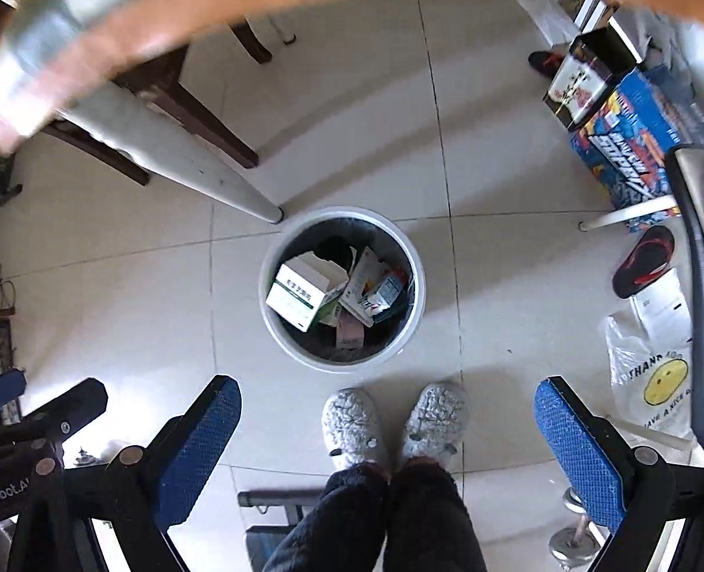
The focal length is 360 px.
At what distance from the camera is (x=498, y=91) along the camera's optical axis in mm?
759

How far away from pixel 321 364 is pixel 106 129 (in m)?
0.432

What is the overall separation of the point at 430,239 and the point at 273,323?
0.408 m

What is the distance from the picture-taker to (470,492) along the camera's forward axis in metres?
0.714

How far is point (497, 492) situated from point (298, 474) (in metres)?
0.488

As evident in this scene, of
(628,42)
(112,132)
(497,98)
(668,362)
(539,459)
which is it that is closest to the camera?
(112,132)

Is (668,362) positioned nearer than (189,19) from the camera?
No

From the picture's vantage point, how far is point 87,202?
988 mm

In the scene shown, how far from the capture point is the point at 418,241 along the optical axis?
2.541ft

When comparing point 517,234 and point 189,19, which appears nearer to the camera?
point 189,19

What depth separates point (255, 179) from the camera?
0.858m

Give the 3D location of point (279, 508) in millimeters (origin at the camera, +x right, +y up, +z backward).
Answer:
(-200, -570, -775)

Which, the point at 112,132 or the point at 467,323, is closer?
the point at 112,132

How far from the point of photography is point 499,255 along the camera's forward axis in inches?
29.12

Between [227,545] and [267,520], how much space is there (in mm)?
226

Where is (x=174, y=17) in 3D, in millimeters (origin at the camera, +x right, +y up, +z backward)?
(-102, 143, -134)

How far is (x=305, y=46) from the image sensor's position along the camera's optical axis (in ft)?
2.841

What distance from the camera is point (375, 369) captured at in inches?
30.43

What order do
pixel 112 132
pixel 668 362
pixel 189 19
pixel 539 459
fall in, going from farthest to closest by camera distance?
pixel 539 459 → pixel 668 362 → pixel 112 132 → pixel 189 19

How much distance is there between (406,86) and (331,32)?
0.321 metres

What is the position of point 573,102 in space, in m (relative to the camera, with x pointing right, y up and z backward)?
(0.504, 0.427, -0.624)

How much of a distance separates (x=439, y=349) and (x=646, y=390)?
19.75 inches

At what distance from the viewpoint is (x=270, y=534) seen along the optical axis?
27.81 inches
